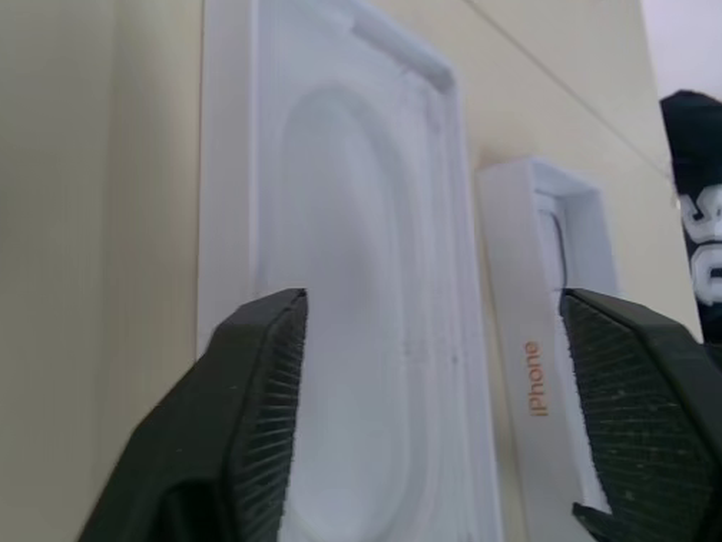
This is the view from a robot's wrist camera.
**Question:** Point (386,39) and point (464,25): which of them is farther from the lens?
**Answer:** Point (464,25).

**Question:** Need the closer of point (328,48) and point (287,359) to the camera.
**Answer:** Point (287,359).

**Question:** If I'm looking through this camera, how far away is point (162,101) in m? No need to be exact.
**Answer:** 0.14m.

**Question:** Is point (116,192) less than 0.2m from the camera?
**Answer:** Yes.

**Question:** Tell me how far it is between point (162,101) and point (116,192). In m, please. No need to be exact.
**Answer:** 0.03m.

**Question:** What distance is there between point (287,359) and point (386,39) in m? No need to be exact.
**Answer:** 0.15m.

